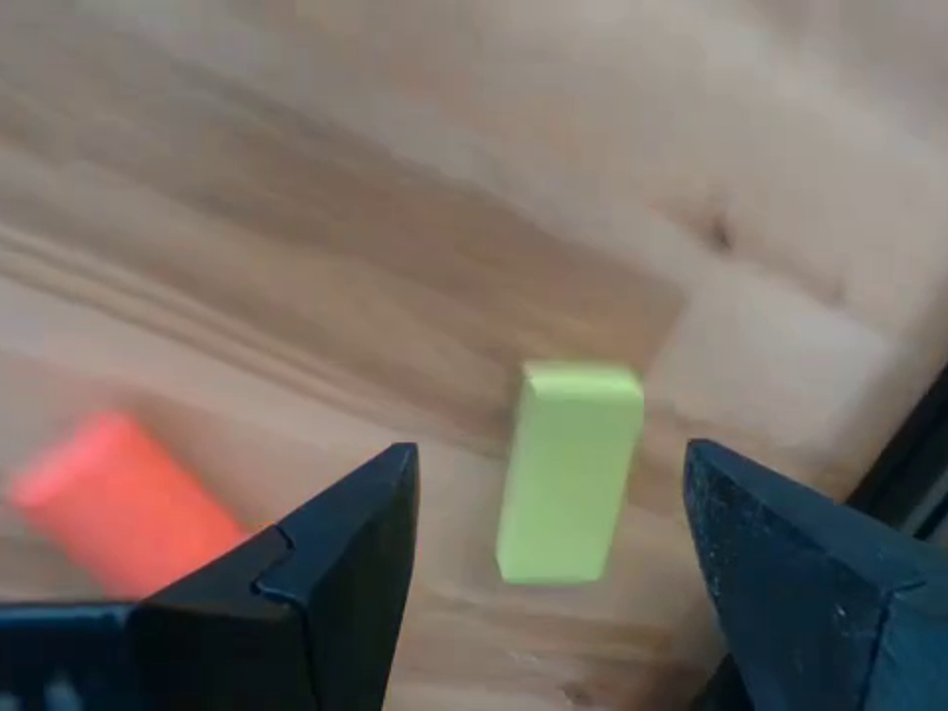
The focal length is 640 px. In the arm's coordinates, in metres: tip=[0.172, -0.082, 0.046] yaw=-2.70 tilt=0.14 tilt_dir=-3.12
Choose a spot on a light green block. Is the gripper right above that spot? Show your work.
Light green block: pixel (579, 411)
Where the gripper would land: (512, 337)
Error right in the picture ≈ 0.016 m
Error up in the picture ≈ -0.016 m
Picture right, in the arm's axes = (cos(yaw), sin(yaw)) = (cos(-2.70), sin(-2.70)) = (-0.904, -0.427)
Picture up, in the arm's axes = (-sin(yaw), cos(yaw)) = (0.427, -0.904)
Move = error right · picture right + error up · picture up = 0.016 · (-0.904, -0.427) + (-0.016) · (0.427, -0.904) = (-0.021, 0.008) m
New position = tip + move = (0.172, -0.082) + (-0.021, 0.008) = (0.151, -0.074) m
Length of the move = √((-0.021)² + 0.008²) = 0.022 m
Lined up (within 0.02 m)? 0.022 ≥ 0.02, so no
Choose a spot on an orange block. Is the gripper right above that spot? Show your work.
Orange block: pixel (105, 494)
Where the gripper would land: (512, 337)
Error right in the picture ≈ -0.100 m
Error up in the picture ≈ -0.030 m
Picture right, in the arm's axes = (cos(yaw), sin(yaw)) = (cos(-2.70), sin(-2.70)) = (-0.904, -0.427)
Picture up, in the arm's axes = (-sin(yaw), cos(yaw)) = (0.427, -0.904)
Move = error right · picture right + error up · picture up = -0.100 · (-0.904, -0.427) + (-0.030) · (0.427, -0.904) = (0.078, 0.070) m
New position = tip + move = (0.172, -0.082) + (0.078, 0.070) = (0.250, -0.012) m
Length of the move = √(0.078² + 0.070²) = 0.105 m
Lined up (within 0.02 m)? 0.105 ≥ 0.02, so no
